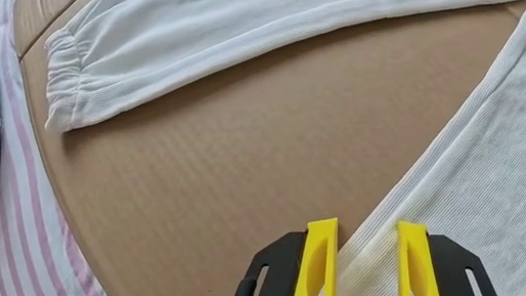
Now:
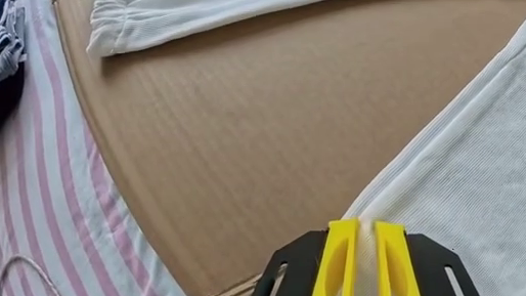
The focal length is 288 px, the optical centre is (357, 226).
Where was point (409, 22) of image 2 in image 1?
[372, 62]
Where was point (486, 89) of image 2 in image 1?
[461, 136]
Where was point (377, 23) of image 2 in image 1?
[335, 69]
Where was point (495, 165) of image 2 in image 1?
[471, 224]
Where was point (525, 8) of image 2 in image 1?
[508, 25]
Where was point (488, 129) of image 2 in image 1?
[463, 184]
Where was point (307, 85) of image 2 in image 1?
[259, 155]
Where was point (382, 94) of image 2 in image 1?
[340, 157]
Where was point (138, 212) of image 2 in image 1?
[112, 294]
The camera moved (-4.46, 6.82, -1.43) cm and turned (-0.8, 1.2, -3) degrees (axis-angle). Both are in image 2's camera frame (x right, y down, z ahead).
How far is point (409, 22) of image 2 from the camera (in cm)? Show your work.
In image 1: (372, 62)
Lens distortion: too large to triangulate
Depth by eye: about 30.3 cm
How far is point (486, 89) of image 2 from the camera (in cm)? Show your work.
In image 1: (461, 136)
Lens distortion: too large to triangulate
Depth by eye: about 30.0 cm
